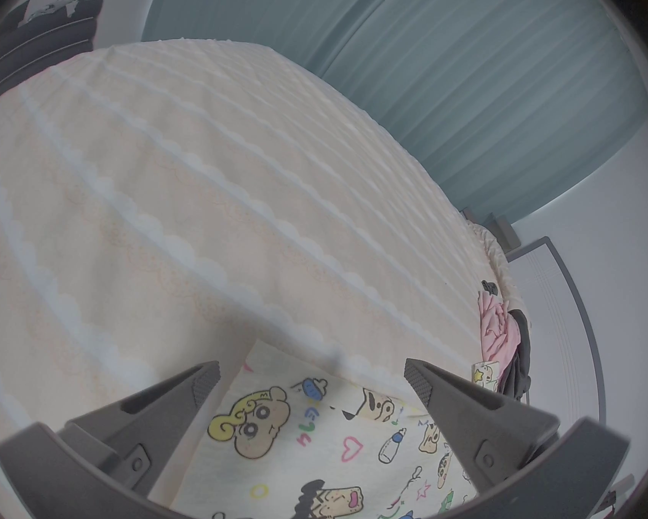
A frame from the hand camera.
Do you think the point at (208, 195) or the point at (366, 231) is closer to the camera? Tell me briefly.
the point at (208, 195)
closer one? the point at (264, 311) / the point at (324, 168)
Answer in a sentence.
The point at (264, 311) is nearer the lens.
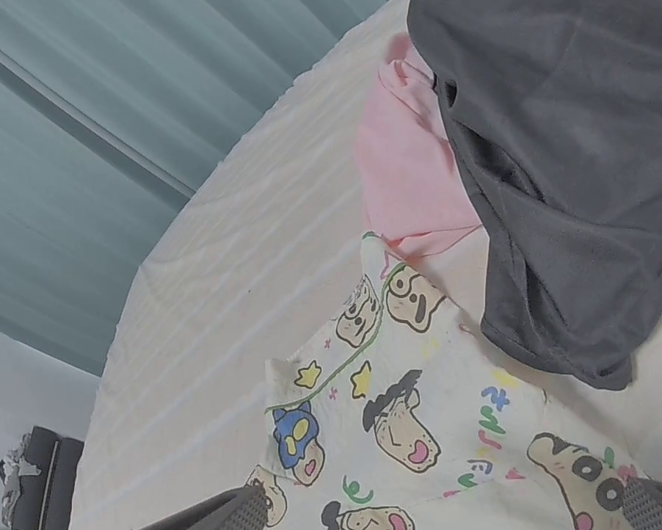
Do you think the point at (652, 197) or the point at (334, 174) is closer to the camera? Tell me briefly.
the point at (652, 197)
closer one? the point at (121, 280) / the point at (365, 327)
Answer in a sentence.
The point at (365, 327) is nearer the lens.
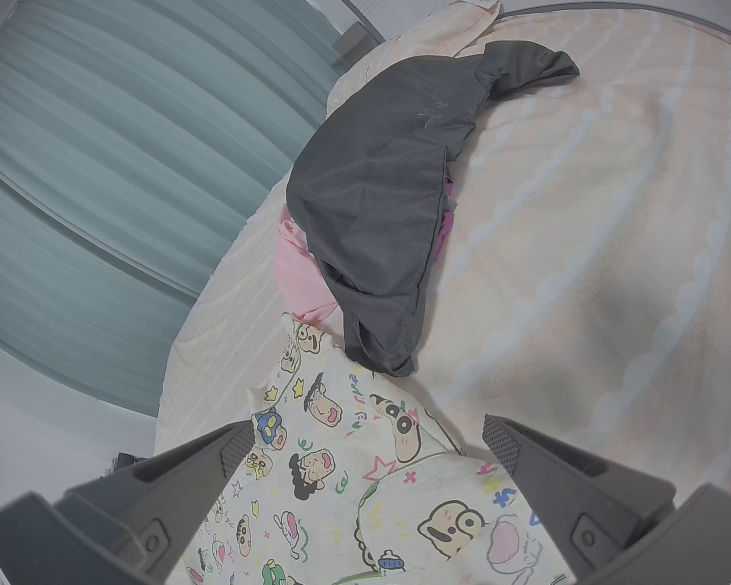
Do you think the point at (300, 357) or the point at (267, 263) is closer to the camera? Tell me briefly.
the point at (300, 357)
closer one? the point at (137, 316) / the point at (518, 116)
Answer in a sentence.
The point at (518, 116) is nearer the lens.
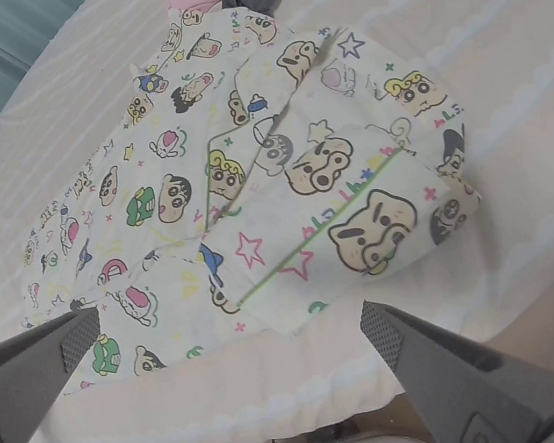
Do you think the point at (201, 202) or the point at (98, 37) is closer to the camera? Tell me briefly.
the point at (201, 202)
